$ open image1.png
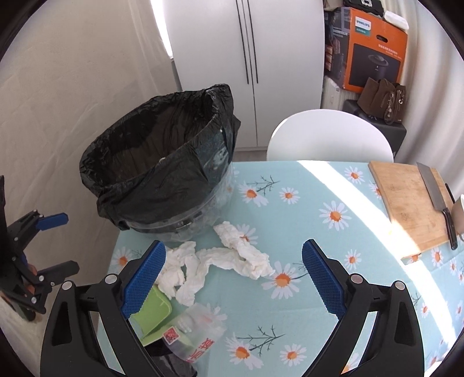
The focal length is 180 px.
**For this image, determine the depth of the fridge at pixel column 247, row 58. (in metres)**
0.886m

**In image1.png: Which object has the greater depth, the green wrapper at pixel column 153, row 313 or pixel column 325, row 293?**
the green wrapper at pixel column 153, row 313

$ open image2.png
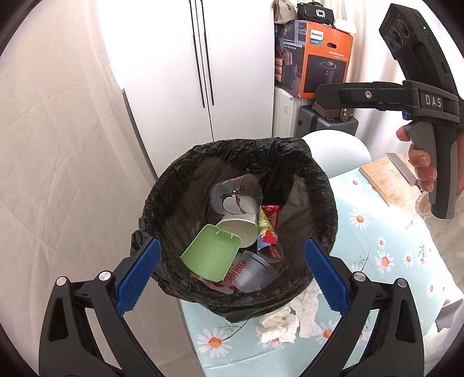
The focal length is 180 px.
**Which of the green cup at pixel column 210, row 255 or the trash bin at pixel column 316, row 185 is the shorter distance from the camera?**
the trash bin

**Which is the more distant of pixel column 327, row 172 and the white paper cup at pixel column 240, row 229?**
pixel column 327, row 172

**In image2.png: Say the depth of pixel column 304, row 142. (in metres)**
0.244m

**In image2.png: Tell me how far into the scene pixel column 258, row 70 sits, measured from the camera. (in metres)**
0.999m

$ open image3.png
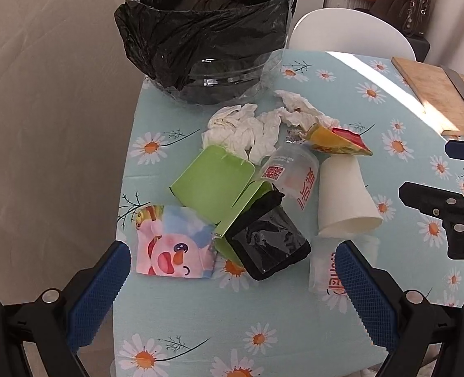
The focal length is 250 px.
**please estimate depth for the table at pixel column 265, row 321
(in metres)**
0.251m

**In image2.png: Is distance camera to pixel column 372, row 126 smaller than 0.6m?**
no

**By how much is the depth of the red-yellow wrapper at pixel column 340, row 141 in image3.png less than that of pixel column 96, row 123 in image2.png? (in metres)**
0.209m

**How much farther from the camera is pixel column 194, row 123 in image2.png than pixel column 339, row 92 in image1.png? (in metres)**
0.350m

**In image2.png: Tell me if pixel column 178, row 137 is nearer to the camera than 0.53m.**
no

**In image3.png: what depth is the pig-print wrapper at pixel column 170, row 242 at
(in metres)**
0.260m

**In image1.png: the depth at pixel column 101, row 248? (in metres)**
0.468m

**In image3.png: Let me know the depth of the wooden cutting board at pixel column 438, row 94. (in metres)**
0.424m

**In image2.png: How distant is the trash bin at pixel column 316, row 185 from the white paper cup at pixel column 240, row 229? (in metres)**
0.141m

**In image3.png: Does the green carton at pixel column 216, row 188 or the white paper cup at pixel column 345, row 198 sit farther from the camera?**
the green carton

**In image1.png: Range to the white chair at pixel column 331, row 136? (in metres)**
0.412m

